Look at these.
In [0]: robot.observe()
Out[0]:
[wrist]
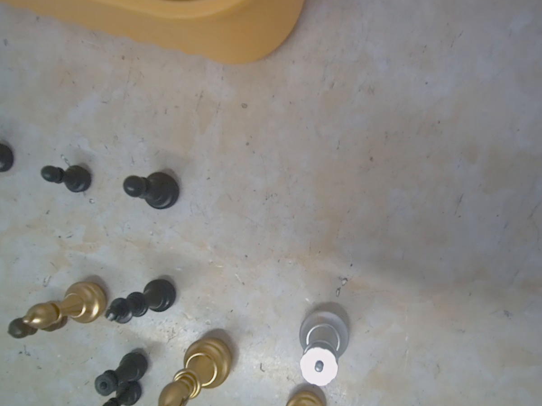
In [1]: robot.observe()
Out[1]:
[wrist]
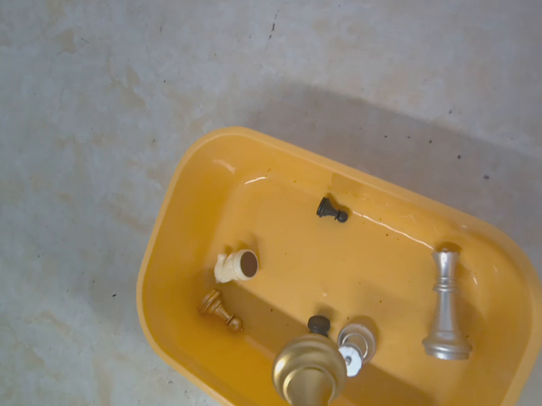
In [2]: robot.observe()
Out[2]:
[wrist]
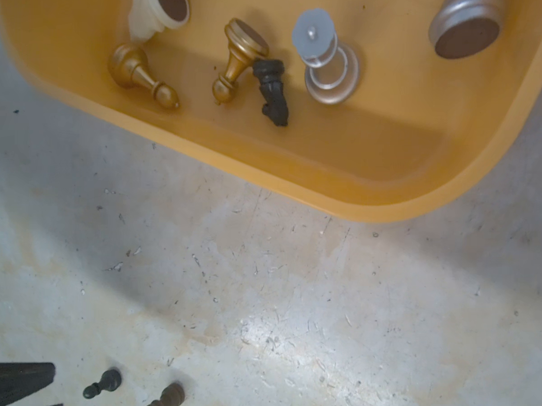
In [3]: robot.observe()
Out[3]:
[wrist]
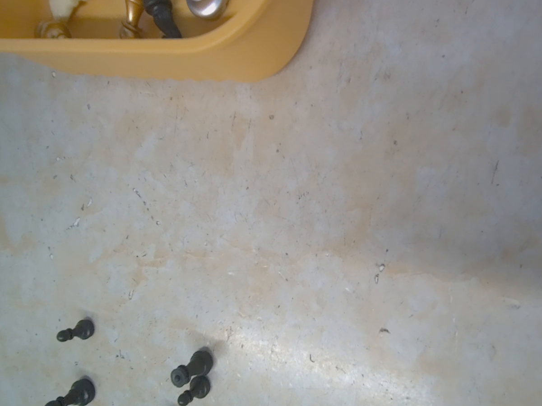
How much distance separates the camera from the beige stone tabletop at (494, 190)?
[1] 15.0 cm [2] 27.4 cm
1
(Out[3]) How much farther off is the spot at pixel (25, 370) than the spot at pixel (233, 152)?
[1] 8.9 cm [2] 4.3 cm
1
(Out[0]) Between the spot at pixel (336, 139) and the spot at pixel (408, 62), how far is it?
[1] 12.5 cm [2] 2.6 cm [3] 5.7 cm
3
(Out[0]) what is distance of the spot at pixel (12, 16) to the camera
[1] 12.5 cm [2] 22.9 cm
2
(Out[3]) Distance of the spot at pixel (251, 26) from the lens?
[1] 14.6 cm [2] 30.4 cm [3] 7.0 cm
1
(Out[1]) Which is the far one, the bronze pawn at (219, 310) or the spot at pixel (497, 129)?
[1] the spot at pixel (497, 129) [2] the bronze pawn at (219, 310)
2
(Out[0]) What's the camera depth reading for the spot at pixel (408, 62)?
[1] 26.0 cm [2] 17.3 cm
2
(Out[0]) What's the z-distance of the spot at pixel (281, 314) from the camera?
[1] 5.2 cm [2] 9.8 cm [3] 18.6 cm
3
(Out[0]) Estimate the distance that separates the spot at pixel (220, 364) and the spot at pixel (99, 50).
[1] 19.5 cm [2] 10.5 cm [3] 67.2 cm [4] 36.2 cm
1
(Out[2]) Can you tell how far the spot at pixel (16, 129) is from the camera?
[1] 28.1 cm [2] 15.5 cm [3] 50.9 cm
1
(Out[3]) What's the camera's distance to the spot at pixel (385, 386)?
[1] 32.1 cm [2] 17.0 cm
2
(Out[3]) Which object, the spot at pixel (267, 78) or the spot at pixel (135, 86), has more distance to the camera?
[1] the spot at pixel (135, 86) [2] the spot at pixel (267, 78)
1
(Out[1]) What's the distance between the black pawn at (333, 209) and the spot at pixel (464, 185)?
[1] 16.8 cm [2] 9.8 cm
2
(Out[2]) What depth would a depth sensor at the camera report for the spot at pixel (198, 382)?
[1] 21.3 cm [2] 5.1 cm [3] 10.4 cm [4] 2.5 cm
1
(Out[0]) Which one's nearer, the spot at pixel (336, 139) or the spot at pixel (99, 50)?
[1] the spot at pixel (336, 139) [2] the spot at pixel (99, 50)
1
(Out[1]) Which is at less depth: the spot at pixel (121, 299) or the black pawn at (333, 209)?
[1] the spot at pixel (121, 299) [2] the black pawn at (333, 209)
2
